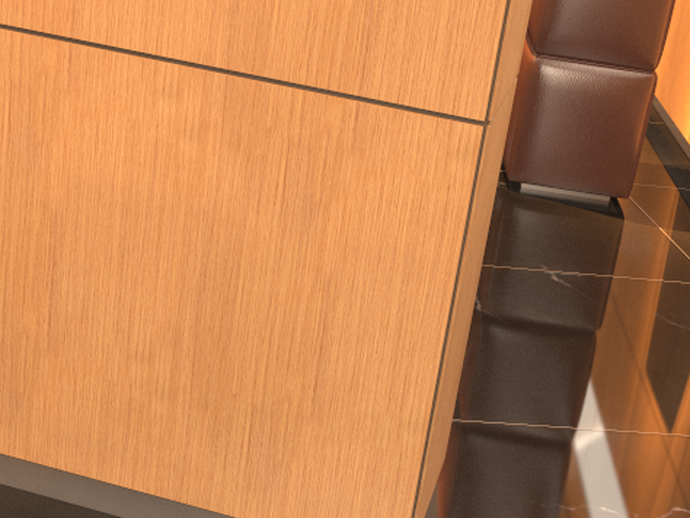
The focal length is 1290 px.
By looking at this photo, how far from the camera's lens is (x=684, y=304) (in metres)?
4.01

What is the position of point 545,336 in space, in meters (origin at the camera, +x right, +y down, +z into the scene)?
(0.56, 0.22, 3.63)

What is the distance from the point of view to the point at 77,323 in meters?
2.36

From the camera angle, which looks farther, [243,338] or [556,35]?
[556,35]

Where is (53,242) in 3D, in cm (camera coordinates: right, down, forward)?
(-52, -3, 231)

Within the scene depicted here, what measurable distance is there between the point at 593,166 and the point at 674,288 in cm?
78

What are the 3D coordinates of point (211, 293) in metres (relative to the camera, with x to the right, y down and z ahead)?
(-0.23, 0.06, 2.27)

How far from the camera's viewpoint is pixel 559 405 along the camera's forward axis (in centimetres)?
326

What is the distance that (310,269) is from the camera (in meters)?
2.21

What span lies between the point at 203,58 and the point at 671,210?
313 centimetres

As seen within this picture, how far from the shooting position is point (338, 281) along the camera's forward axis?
220cm

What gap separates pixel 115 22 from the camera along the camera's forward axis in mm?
2143

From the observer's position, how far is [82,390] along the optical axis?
7.88 ft

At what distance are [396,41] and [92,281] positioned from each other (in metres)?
0.72

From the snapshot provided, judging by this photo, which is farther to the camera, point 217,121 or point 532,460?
point 532,460

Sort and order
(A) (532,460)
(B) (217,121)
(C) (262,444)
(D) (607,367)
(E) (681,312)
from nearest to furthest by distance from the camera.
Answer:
(B) (217,121) → (C) (262,444) → (A) (532,460) → (D) (607,367) → (E) (681,312)

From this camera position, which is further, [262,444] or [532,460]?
[532,460]

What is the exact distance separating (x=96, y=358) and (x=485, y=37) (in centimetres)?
93

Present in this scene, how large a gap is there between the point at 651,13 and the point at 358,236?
273cm

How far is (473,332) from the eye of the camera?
3.59 metres

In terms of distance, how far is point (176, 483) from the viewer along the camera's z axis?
242 centimetres

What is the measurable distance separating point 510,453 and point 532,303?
0.92m

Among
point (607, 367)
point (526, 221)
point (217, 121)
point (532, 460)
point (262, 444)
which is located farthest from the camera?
point (526, 221)
